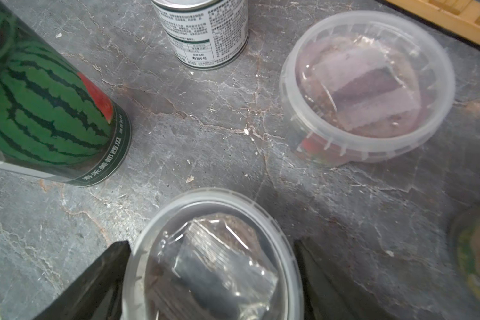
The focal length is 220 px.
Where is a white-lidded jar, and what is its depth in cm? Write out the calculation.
Position in the image: (368, 68)
Endpoints: (360, 11), (374, 161)
Size in pixels = √((374 − 360)² + (161 − 11)²) = 151 px
Real size ≈ 7.2 cm
Distance = focal length × real size / size in pixels = 220 × 7.2 / 151 = 10.5 cm
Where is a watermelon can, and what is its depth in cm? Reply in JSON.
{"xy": [5, 108], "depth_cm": 9.4}
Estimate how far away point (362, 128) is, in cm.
9.5
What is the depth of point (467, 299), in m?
0.115
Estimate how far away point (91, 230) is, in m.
0.163
